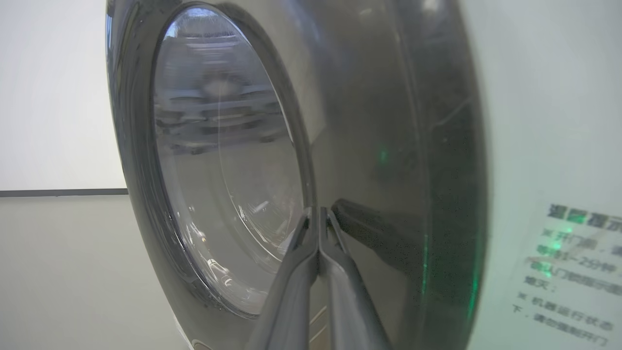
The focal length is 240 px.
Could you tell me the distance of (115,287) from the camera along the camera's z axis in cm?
69.3

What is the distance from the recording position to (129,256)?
80.3 cm

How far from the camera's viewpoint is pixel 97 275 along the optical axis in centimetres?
72.4

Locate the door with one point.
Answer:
(384, 122)

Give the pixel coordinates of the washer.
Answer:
(534, 97)

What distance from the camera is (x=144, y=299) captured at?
0.67 metres

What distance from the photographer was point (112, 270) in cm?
74.5
